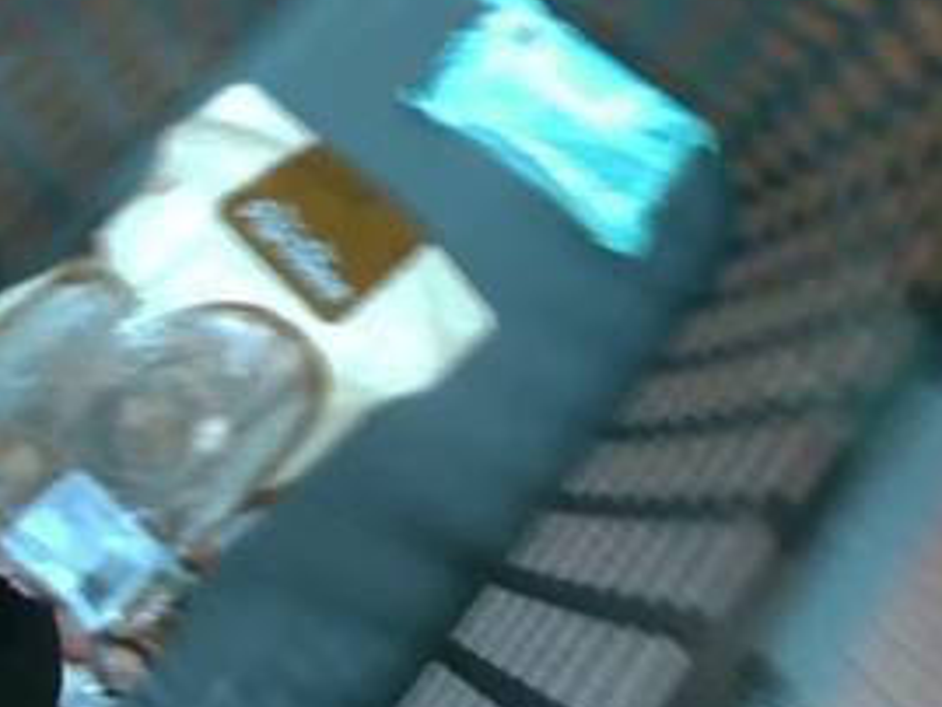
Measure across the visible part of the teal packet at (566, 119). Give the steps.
True span: about 11.9 cm
Edges: (455, 38), (667, 192)
Span in the image = sqrt((667 - 455)^2 + (192 - 38)^2) = 262 px
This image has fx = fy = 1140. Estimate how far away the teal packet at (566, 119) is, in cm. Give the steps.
Depth = focal length * true span / span in the image = 1140 * 11.9 / 262 = 51.8 cm
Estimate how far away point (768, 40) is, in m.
0.452
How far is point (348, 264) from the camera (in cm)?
47.3
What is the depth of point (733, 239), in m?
0.517
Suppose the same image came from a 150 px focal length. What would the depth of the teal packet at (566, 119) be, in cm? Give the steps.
Depth = focal length * true span / span in the image = 150 * 11.9 / 262 = 6.8 cm
